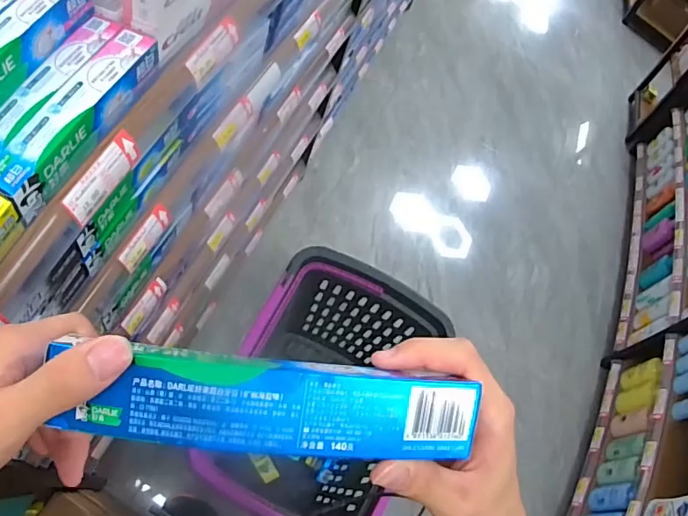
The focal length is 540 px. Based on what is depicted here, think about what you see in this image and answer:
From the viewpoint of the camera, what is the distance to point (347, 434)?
23.1 centimetres

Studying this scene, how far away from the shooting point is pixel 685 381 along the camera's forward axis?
4.883ft

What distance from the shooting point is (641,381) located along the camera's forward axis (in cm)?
165.8

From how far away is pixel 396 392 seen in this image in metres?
0.239

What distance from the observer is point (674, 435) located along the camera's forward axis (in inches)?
57.32

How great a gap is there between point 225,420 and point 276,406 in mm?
22

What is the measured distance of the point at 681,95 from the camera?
222.3cm

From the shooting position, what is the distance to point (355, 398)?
0.765 feet

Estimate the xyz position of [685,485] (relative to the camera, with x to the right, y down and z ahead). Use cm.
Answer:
(125.5, 77.3, 150.5)

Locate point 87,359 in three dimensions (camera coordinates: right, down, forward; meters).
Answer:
(-0.098, 0.040, 0.190)

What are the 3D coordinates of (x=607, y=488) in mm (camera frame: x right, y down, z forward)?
(923, 749, 1541)

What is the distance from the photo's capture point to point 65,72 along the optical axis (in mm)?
399

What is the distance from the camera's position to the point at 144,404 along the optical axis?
207 mm
